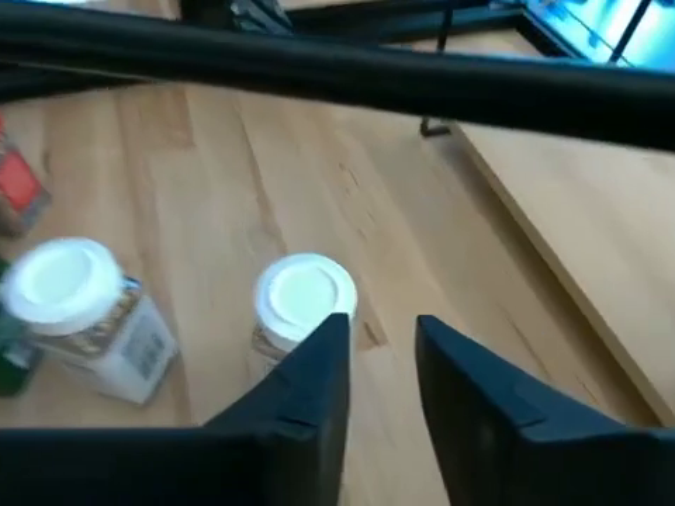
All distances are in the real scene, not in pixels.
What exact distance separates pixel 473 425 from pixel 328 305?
0.12m

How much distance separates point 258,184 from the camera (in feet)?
1.26

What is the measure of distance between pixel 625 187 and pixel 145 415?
37.0cm

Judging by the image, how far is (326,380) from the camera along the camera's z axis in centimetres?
7.0

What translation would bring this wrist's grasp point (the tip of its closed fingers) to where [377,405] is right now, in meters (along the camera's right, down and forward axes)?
(0.014, 0.076, 0.172)

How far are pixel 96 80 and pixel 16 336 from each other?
28.7 cm

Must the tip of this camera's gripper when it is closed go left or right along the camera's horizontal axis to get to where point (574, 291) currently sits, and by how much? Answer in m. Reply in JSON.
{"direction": "right", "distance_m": 0.142}

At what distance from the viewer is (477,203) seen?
385 millimetres

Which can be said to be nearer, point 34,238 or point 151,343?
point 151,343

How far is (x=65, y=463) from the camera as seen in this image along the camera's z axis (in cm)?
3.4

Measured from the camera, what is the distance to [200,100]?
1.470ft

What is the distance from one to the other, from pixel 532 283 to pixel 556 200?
0.208 ft

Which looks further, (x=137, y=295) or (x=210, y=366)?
(x=210, y=366)

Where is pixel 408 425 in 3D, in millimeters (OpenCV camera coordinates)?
(43, 105, 275)

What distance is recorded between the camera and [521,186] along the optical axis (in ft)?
1.10

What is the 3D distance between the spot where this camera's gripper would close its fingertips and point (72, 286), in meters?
0.15

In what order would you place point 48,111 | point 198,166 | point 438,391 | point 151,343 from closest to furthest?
1. point 438,391
2. point 151,343
3. point 198,166
4. point 48,111

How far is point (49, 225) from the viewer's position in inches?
13.72

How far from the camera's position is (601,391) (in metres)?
0.29

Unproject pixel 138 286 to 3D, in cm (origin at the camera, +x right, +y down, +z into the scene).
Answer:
(-10.1, 1.7, 23.0)

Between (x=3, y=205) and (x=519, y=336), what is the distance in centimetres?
37.1

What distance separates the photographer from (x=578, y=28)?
53.6 cm

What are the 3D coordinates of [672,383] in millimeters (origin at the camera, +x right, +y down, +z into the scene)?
(187, 73, 250)

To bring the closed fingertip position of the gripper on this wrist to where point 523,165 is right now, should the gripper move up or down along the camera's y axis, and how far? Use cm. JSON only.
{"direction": "up", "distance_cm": 8.7}

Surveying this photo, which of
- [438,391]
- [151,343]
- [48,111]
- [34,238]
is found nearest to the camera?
[438,391]

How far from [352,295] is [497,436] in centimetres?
13.3

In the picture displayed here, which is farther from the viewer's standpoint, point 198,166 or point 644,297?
point 198,166
